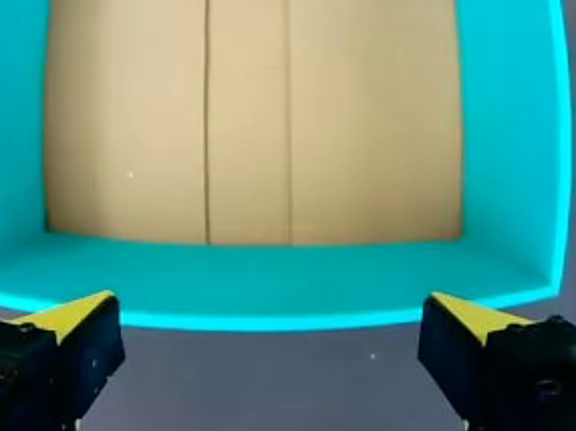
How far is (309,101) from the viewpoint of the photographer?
1.059 feet

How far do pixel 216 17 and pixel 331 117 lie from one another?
12.2 cm

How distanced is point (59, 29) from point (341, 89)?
24.6cm

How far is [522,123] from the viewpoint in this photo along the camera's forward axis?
24.2 cm

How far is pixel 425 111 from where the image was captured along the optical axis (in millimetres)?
329

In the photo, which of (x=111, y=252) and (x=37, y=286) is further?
(x=111, y=252)

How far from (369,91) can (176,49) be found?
15.8 centimetres

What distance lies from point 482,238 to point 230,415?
275 mm

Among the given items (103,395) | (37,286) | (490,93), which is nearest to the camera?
(37,286)

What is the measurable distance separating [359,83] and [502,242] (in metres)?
0.165

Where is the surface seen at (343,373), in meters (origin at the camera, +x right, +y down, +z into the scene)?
(0.051, 0.147, 0.372)

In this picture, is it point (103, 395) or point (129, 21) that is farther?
point (103, 395)

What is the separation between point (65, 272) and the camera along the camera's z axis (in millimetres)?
253

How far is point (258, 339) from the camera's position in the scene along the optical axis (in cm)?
36.2

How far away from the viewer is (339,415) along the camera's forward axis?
0.381m

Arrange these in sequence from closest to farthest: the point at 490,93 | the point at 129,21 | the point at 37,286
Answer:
the point at 37,286 < the point at 490,93 < the point at 129,21

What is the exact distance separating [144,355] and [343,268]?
0.674 ft

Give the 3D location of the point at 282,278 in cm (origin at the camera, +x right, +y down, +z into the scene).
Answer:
(-0.3, 4.0, 26.9)

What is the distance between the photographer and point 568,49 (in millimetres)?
328

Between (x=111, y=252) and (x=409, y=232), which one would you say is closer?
(x=111, y=252)

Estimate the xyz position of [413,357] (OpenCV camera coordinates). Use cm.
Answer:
(11.6, 13.6, 37.3)

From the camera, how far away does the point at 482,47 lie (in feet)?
0.922

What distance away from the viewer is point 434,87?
0.325 metres
